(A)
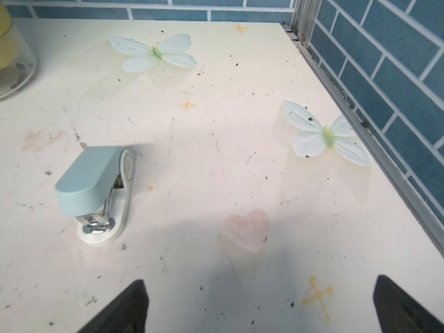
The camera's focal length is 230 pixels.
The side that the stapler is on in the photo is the left.
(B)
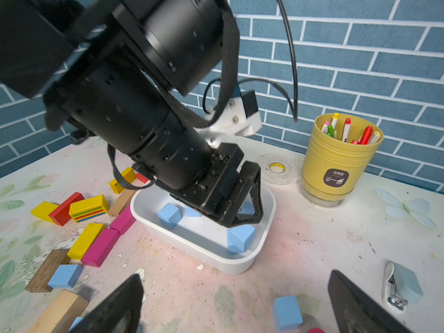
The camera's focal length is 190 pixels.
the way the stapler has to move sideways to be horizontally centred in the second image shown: left.
